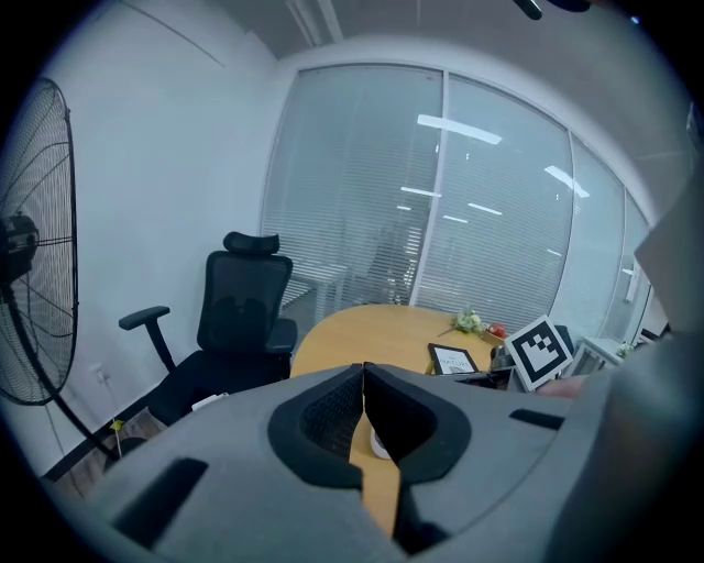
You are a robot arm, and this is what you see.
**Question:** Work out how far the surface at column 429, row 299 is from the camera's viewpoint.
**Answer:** roughly 90.3 centimeters

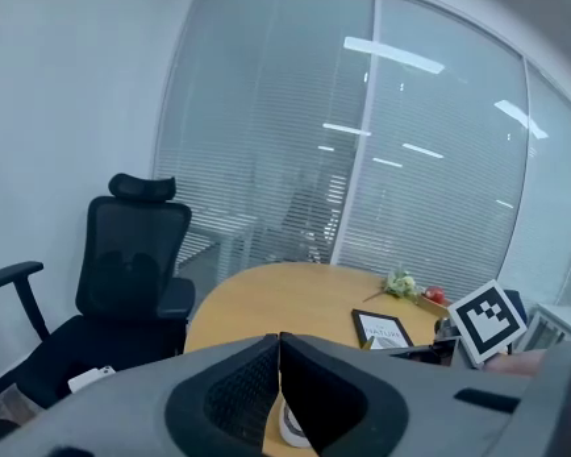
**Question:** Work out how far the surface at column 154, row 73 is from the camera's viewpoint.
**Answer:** roughly 79.3 centimeters

